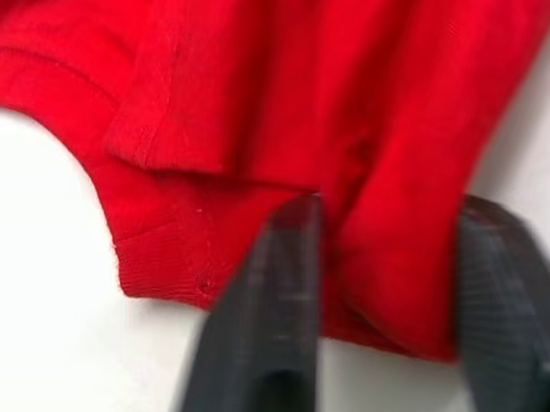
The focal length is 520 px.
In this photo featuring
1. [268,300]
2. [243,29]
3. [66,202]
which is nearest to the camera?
[268,300]

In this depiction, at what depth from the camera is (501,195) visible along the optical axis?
0.280 ft

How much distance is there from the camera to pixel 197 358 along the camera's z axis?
6.8cm

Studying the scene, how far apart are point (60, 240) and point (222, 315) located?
99 mm

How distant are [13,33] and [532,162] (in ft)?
0.482

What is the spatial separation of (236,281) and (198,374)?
0.013 meters

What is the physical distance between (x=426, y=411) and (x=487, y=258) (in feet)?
0.111

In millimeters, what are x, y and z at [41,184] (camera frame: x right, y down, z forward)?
(-69, -7, 161)

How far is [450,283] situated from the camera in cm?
7.7

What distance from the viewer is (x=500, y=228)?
7.0 cm

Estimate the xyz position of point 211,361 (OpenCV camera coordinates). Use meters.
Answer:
(-0.008, 0.019, 0.066)

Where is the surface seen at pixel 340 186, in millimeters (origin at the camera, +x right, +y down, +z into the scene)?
(12, -4, 91)

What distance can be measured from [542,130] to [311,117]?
0.138ft

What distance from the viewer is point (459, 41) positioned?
0.262 feet

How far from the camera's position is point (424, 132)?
0.268 feet

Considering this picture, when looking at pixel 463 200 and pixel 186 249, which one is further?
pixel 186 249

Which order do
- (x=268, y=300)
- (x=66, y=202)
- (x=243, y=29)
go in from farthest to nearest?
(x=66, y=202) > (x=243, y=29) > (x=268, y=300)

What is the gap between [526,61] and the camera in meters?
0.079

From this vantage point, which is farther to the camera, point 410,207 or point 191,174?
point 191,174

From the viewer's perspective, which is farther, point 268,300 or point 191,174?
point 191,174

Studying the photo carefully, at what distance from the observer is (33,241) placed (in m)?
0.160

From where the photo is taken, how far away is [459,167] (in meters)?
0.079
